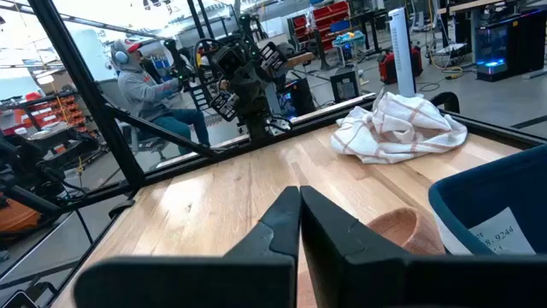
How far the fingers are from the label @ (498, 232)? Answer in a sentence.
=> The label @ (498, 232) is located 0.16 metres from the end effector's fingertips.
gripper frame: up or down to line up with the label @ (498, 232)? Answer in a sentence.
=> For pointing at the label @ (498, 232), the required vertical shift in gripper coordinates is down.
